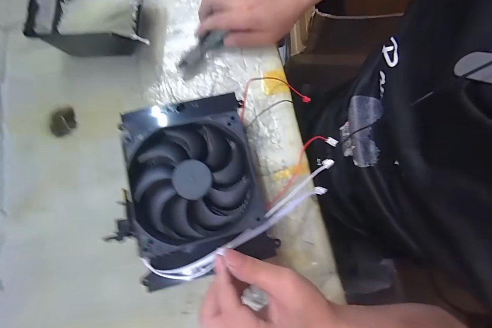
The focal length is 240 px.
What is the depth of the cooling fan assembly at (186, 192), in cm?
24.7
